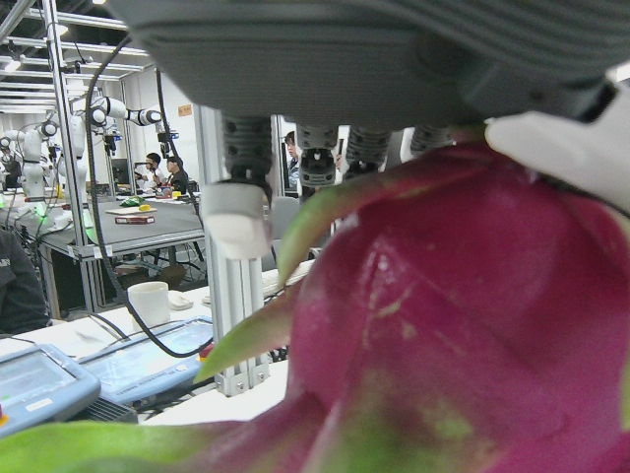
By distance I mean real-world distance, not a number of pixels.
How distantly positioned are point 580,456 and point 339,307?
0.05 metres

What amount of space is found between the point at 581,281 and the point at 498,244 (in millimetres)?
15

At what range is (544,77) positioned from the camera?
0.225 ft

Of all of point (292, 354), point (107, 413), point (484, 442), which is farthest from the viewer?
point (107, 413)

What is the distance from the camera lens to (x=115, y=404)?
590 mm

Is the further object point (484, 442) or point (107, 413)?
point (107, 413)

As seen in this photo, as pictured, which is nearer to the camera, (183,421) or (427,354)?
(427,354)

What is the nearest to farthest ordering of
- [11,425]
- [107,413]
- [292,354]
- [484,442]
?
1. [484,442]
2. [292,354]
3. [11,425]
4. [107,413]

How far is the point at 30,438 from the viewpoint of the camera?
0.09 m

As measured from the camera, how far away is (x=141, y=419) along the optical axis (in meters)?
0.58

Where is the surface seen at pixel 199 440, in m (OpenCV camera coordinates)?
(-0.024, 0.043, 0.095)

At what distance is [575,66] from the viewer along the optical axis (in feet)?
0.22

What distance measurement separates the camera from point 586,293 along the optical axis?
0.265 feet

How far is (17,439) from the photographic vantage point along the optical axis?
0.292 ft

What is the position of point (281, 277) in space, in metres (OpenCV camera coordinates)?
(-0.009, 0.011, 0.119)

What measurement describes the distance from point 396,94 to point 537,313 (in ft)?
0.15

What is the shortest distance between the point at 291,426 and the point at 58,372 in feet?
2.06

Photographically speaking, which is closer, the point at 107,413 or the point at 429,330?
the point at 429,330

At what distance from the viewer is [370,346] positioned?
8.8 centimetres

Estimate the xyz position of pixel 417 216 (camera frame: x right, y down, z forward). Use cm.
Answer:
(2.1, -0.4, 9.3)

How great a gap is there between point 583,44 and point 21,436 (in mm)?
120

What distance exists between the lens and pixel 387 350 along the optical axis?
0.282 ft
